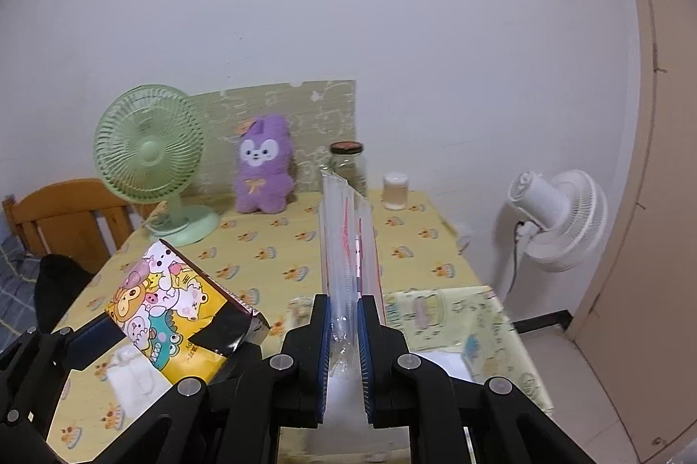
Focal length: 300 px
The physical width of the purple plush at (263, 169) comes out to 12 cm.
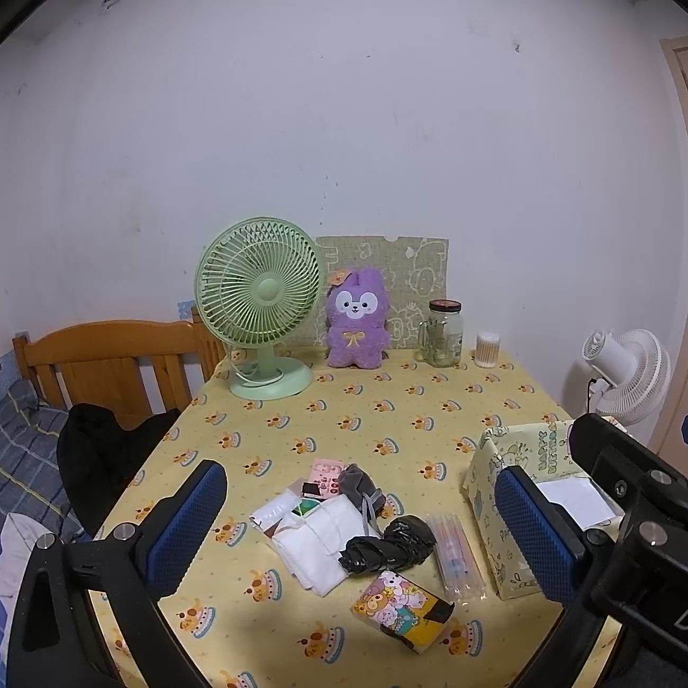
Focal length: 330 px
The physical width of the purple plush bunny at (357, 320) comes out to 13 cm.
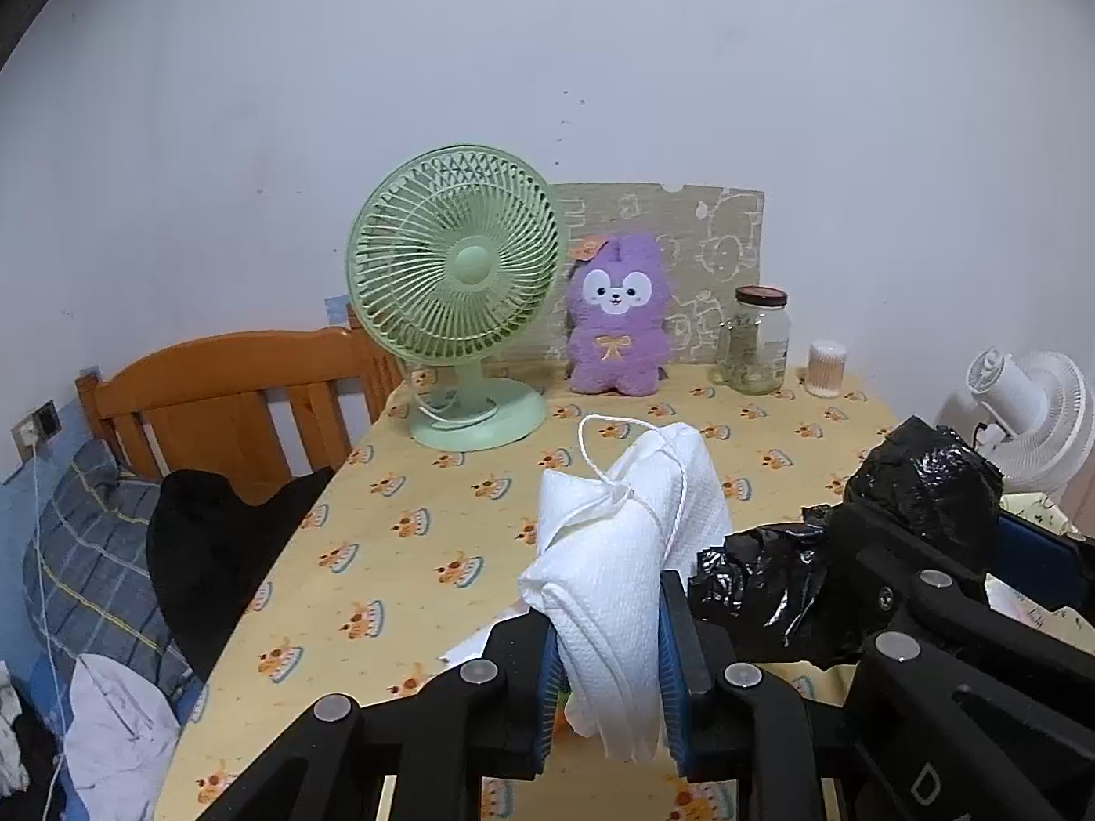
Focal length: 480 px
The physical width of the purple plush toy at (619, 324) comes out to 13 cm.
